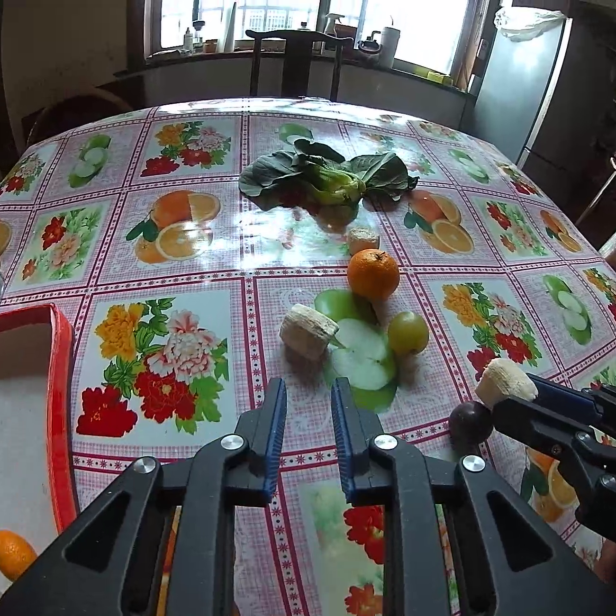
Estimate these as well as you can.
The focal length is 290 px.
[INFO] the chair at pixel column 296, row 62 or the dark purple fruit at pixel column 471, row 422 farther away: the chair
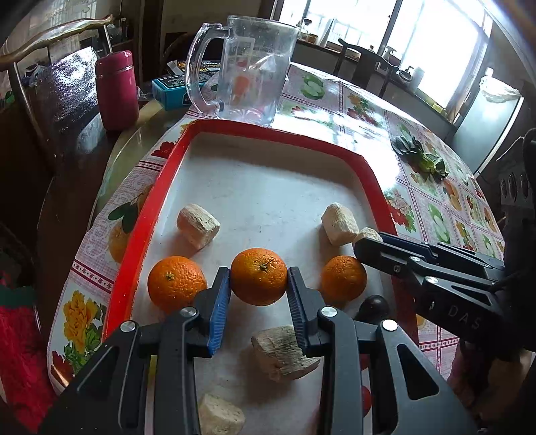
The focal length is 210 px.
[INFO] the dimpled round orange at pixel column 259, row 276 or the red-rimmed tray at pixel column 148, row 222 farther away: the red-rimmed tray
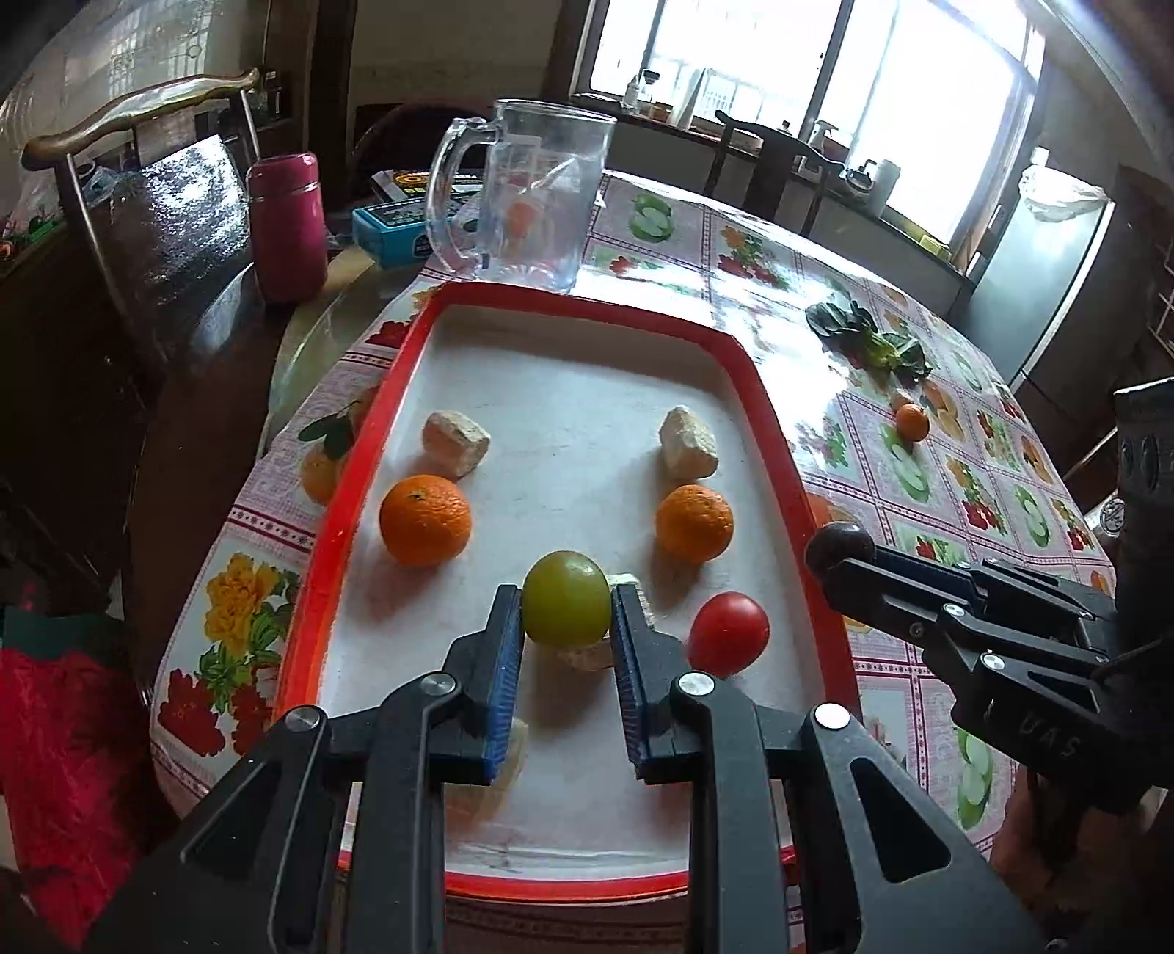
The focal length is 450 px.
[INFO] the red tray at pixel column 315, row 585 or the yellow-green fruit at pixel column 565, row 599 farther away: the red tray
